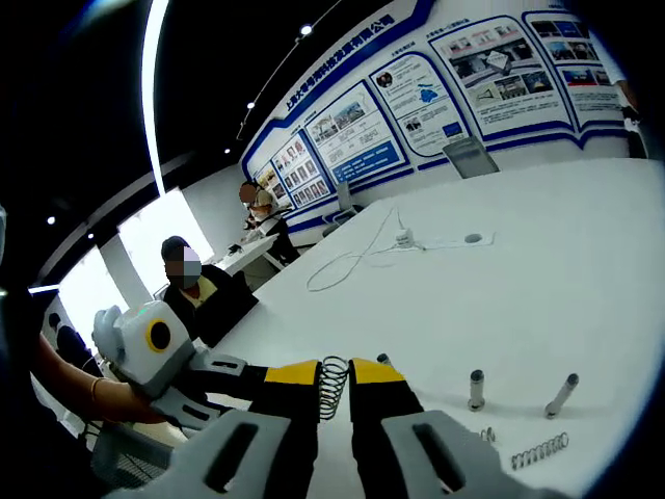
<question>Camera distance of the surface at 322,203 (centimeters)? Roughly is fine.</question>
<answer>342 centimeters or so.</answer>
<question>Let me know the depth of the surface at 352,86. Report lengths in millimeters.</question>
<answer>Approximately 1876 millimeters.</answer>
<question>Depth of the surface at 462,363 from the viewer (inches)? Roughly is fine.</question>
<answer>Approximately 8 inches.</answer>
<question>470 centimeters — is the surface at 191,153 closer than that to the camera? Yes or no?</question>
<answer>yes</answer>
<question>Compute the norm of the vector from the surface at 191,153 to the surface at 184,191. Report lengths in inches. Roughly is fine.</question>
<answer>approx 35 inches</answer>
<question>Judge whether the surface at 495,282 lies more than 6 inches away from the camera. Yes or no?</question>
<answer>yes</answer>
